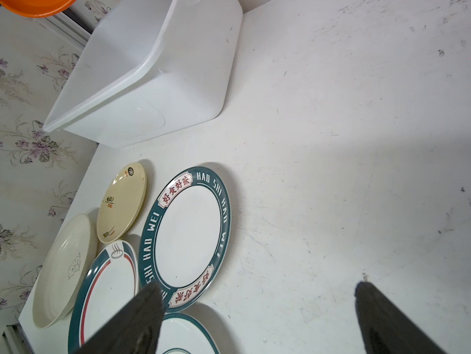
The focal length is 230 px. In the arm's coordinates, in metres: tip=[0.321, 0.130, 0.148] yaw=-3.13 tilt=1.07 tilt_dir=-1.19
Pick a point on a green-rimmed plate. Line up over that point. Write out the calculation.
Green-rimmed plate: pixel (185, 238)
Spot straight below the gripper: (346, 297)
Gap right in the image ≈ -0.212 m
Gap up in the image ≈ 0.067 m
Image right, in the arm's axes = (cos(yaw), sin(yaw)) = (cos(-3.13), sin(-3.13)) = (-1.000, -0.012)
Image up, in the arm's axes = (-sin(yaw), cos(yaw)) = (0.012, -1.000)
Move = gap right * image right + gap up * image up = -0.212 * (-1.000, -0.012) + 0.067 * (0.012, -1.000) = (0.213, -0.064) m
New position = tip + move = (0.321, 0.130) + (0.213, -0.064) = (0.534, 0.066) m
Length of the move = sqrt(0.213^2 + (-0.064)^2) = 0.222 m
Lined up before moving (within 0.02 m)? 0.222 >= 0.02, so no
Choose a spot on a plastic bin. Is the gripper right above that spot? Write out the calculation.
Plastic bin: pixel (146, 85)
Spot straight below the gripper: (346, 297)
Gap right in the image ≈ -0.192 m
Gap up in the image ≈ 0.234 m
Image right, in the arm's axes = (cos(yaw), sin(yaw)) = (cos(-3.13), sin(-3.13)) = (-1.000, -0.012)
Image up, in the arm's axes = (-sin(yaw), cos(yaw)) = (0.012, -1.000)
Move = gap right * image right + gap up * image up = -0.192 * (-1.000, -0.012) + 0.234 * (0.012, -1.000) = (0.195, -0.232) m
New position = tip + move = (0.321, 0.130) + (0.195, -0.232) = (0.516, -0.102) m
Length of the move = sqrt(0.195^2 + (-0.232)^2) = 0.303 m
Lined up (within 0.02 m)? 0.303 >= 0.02, so no
